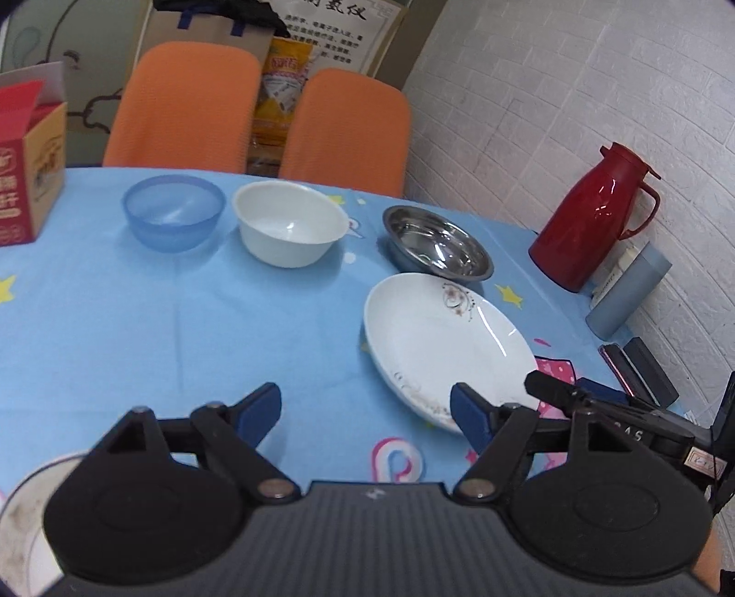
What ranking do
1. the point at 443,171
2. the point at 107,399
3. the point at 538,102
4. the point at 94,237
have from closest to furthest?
the point at 107,399
the point at 94,237
the point at 538,102
the point at 443,171

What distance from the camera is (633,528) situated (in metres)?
0.038

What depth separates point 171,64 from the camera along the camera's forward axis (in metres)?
0.527

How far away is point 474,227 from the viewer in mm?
593

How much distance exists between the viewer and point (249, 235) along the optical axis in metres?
0.272

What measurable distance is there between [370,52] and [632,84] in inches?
38.19

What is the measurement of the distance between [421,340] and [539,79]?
80.7 cm

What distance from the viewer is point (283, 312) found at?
0.271 metres

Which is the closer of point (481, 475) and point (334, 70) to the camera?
point (481, 475)

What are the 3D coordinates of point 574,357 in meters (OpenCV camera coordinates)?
(0.263, 0.071, 0.407)

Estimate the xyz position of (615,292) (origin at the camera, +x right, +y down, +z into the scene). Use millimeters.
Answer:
(380, -20, 460)

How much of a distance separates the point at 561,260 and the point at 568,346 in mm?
204

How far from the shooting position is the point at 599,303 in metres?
0.491

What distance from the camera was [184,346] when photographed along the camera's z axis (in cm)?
20.9

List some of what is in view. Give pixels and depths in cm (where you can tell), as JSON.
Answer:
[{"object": "steel bowl", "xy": [437, 241], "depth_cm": 42.3}, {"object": "white patterned plate", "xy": [448, 342], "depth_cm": 32.3}, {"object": "bench", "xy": [161, 321], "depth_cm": 21.3}, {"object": "blue plastic bowl", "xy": [173, 211], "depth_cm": 28.8}, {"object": "gold-rimmed dinner plate", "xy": [20, 519]}, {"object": "white bowl", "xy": [289, 222], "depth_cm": 35.0}]

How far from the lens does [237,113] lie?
645 mm

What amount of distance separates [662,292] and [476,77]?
81.9cm

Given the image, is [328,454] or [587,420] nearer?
[587,420]
